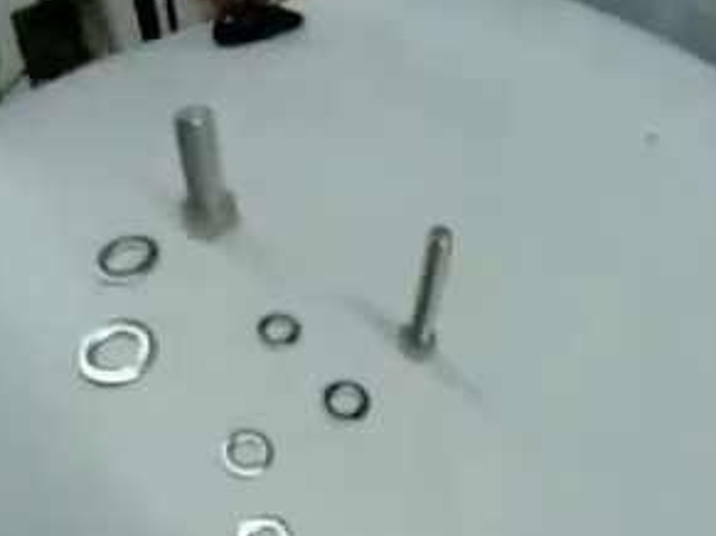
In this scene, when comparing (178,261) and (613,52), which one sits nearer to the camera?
(178,261)

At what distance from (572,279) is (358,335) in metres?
0.126

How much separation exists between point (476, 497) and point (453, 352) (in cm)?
6.6

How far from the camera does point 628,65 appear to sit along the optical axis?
1.995 ft

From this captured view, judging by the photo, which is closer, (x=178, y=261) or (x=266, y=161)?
(x=178, y=261)

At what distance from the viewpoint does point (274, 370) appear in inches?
8.14

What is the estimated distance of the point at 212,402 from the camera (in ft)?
0.633

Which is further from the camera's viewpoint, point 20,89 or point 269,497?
point 20,89

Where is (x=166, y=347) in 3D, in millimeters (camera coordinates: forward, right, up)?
(211, -82, -33)

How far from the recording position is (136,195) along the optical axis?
0.295 meters

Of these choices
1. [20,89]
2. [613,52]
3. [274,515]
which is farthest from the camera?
[20,89]

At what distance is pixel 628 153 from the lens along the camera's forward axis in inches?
15.41

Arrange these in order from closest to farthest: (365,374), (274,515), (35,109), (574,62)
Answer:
(274,515) < (365,374) < (35,109) < (574,62)

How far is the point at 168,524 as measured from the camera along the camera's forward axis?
153 mm

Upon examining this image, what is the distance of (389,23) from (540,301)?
0.456 metres

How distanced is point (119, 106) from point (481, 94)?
305mm

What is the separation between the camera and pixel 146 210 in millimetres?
283

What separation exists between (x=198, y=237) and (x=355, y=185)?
0.098 metres

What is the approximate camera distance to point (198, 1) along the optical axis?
208.5 cm

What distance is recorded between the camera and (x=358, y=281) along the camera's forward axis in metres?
0.249

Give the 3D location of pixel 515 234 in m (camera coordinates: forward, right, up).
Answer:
(0.288, 0.090, 0.021)

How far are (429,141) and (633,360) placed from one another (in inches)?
7.88

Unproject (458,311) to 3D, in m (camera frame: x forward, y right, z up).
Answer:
(0.239, 0.047, -0.019)
